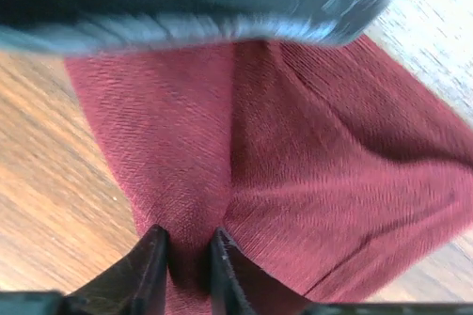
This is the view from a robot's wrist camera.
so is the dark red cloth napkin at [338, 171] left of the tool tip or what No
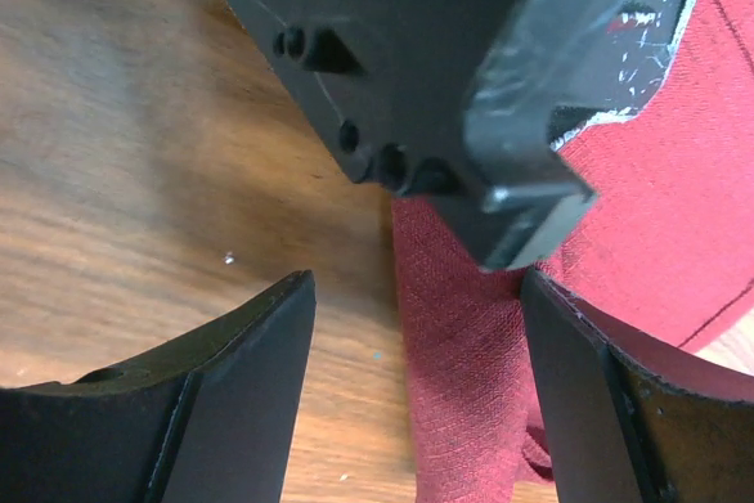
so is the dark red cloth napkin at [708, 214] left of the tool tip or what No
